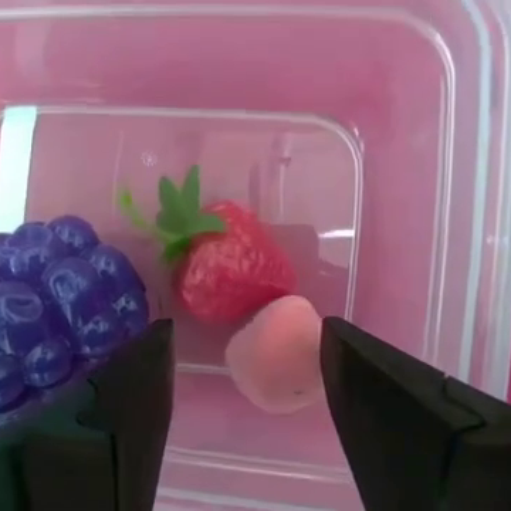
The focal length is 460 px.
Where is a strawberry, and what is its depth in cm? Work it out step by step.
Position in the image: (233, 274)
Edge pixels: (173, 265), (253, 214)
Span in the image = sqrt((253 - 173)**2 + (265 - 214)**2) = 95 px
Actual span ~ 2.7 cm
Distance from the camera = focal length * actual span / span in the image = 460 * 2.7 / 95 = 13.1 cm
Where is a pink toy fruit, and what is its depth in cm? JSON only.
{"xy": [274, 347], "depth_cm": 11.7}
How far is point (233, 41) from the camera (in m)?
0.116
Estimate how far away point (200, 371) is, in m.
0.145
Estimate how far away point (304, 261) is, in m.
0.140
